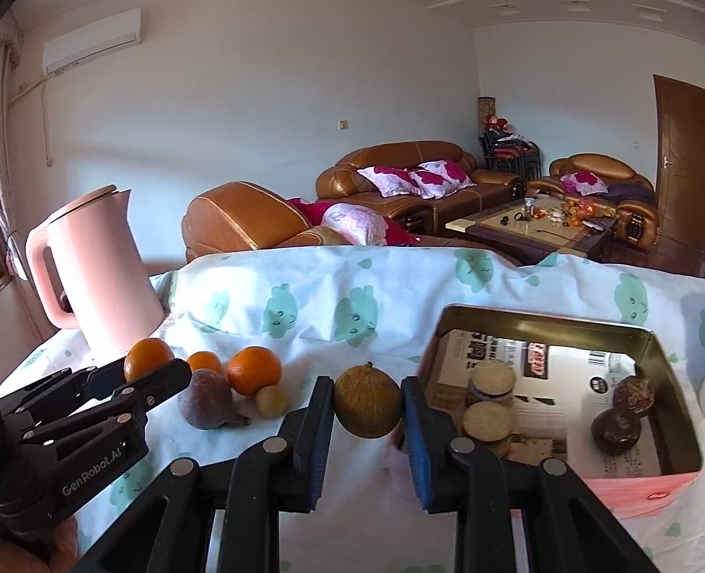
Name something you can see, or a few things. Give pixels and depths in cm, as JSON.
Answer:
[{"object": "small orange", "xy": [205, 361], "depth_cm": 25.6}, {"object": "small pale-yellow ball", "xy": [271, 401], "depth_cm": 21.8}, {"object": "dull yellow-brown fruit", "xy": [367, 401], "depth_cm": 10.7}, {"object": "medium orange", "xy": [254, 370], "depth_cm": 22.9}]

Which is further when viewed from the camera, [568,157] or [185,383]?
[568,157]

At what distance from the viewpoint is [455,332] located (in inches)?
10.30

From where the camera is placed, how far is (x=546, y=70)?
2.75 metres

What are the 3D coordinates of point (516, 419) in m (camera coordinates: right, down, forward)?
(0.118, 0.094, 0.186)

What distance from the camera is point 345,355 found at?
27.2cm

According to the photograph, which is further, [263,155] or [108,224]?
[263,155]

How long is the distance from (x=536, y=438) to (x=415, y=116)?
3642 millimetres

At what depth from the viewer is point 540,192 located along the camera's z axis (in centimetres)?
280.6

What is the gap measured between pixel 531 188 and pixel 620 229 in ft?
3.67

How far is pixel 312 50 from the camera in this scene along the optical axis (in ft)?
7.21

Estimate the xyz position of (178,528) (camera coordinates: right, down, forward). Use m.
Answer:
(-0.038, 0.051, 0.043)

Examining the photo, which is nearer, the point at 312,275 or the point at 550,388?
the point at 550,388

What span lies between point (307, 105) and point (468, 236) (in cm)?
187.3

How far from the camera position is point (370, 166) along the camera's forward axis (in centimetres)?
259.5

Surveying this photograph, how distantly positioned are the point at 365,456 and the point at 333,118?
2914 mm

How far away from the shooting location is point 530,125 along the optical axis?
331.9cm

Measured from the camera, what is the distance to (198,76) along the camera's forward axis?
5.719ft
